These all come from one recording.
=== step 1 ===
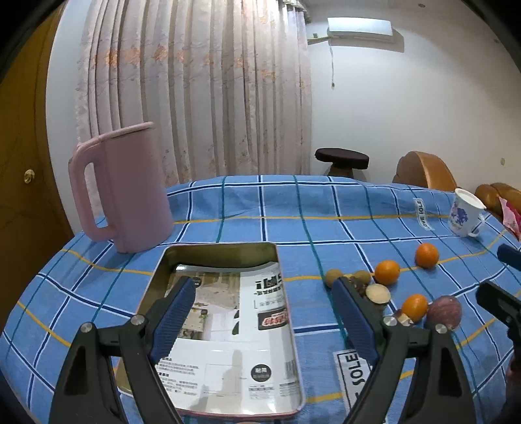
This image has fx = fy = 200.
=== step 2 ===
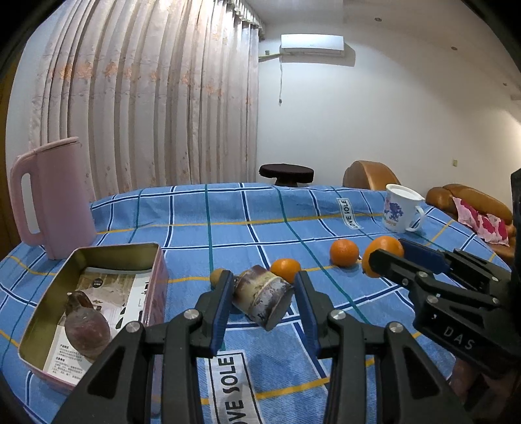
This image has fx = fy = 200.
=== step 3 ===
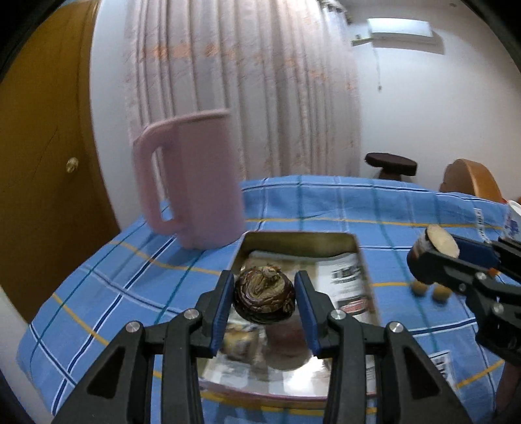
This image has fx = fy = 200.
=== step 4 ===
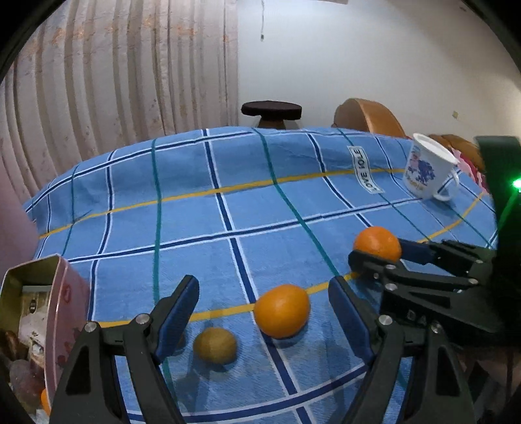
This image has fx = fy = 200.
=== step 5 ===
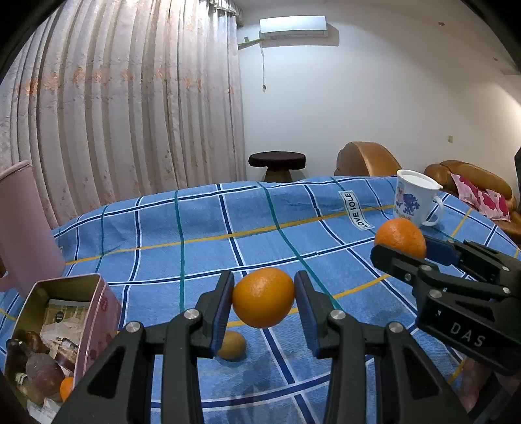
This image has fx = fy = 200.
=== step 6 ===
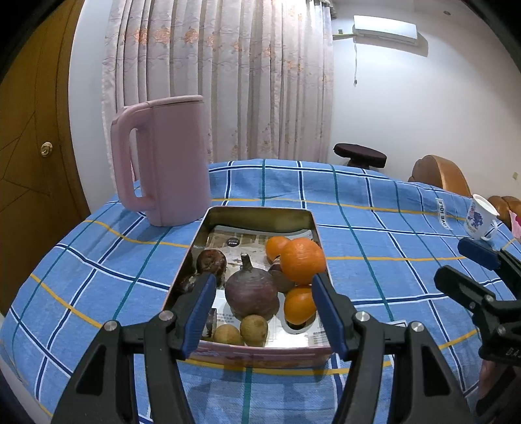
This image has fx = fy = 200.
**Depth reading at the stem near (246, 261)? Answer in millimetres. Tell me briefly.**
I'd say 182 mm.

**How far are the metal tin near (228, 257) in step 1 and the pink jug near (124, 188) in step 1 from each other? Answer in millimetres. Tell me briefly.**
Roughly 200 mm.

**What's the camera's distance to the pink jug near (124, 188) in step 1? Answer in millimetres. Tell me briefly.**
259 mm, roughly.

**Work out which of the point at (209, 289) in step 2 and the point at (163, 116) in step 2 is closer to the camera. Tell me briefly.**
The nearer one is the point at (209, 289) in step 2.

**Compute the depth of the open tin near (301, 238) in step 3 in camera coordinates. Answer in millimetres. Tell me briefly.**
Looks like 264 mm.

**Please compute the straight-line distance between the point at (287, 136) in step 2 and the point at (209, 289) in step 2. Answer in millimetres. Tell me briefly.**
It's about 2547 mm.

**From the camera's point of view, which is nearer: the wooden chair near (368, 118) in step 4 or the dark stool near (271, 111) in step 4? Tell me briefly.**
That would be the wooden chair.

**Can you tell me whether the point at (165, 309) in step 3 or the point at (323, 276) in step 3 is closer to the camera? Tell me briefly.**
Pretty sure it's the point at (165, 309) in step 3.

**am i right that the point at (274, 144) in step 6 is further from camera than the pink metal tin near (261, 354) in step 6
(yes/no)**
yes

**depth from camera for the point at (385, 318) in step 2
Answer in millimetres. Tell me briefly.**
Maybe 181 mm.

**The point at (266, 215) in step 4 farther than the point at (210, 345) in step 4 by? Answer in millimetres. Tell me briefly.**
About 120 mm.

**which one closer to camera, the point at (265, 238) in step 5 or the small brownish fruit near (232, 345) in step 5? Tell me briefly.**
It looks like the small brownish fruit near (232, 345) in step 5 is nearer.

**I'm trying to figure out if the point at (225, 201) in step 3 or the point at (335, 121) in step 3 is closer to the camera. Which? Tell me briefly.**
Should be the point at (225, 201) in step 3.

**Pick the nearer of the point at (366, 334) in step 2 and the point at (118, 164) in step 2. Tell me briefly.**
The point at (366, 334) in step 2 is in front.

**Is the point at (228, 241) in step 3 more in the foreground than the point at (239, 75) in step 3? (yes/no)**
yes

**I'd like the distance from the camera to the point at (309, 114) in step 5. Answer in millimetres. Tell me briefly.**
The point at (309, 114) in step 5 sits about 2152 mm away.

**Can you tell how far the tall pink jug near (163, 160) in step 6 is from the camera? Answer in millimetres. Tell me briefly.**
The depth is 267 mm.

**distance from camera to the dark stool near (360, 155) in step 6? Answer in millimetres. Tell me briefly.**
Looks like 1815 mm.

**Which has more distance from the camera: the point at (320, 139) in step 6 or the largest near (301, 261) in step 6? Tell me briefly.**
The point at (320, 139) in step 6.

